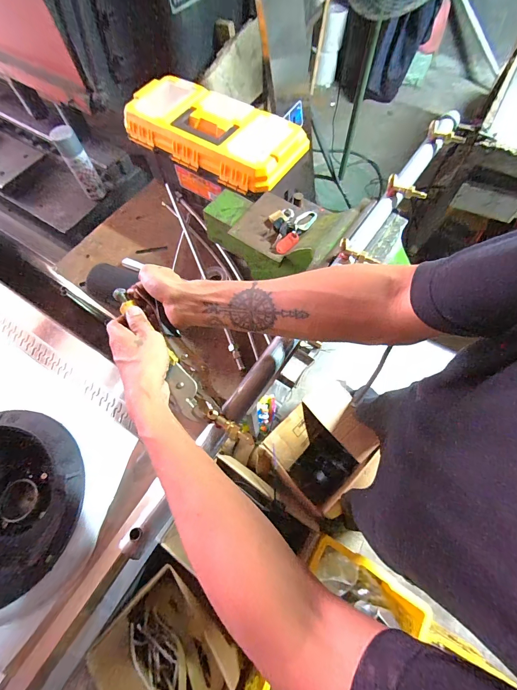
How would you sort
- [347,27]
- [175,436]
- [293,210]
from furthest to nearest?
[347,27] > [293,210] > [175,436]

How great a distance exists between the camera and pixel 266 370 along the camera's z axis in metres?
0.43

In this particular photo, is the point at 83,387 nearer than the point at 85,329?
Yes

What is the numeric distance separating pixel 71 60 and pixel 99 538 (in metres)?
1.12

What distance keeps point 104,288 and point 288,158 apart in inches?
19.60

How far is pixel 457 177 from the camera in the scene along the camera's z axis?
102.3cm

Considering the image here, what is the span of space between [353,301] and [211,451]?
244 millimetres

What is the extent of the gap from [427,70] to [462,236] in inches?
65.51

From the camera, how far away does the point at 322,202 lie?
5.587ft

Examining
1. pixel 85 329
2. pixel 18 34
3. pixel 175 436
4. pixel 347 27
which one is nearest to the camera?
pixel 175 436

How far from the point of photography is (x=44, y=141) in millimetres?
1085

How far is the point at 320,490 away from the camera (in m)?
1.14

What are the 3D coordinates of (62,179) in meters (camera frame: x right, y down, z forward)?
(-0.671, -0.566, 1.056)

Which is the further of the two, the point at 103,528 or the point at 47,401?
the point at 47,401

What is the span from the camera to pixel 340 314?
320mm

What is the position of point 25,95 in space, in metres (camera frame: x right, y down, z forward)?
(-0.732, -0.782, 0.967)

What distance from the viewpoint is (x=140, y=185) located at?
1.08 meters

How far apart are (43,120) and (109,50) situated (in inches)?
15.89

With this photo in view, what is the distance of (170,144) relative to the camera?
27.24 inches

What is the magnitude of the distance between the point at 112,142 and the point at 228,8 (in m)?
0.60

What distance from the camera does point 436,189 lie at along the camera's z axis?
1.06 meters

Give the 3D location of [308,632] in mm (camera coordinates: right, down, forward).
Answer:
(30, 175, 188)
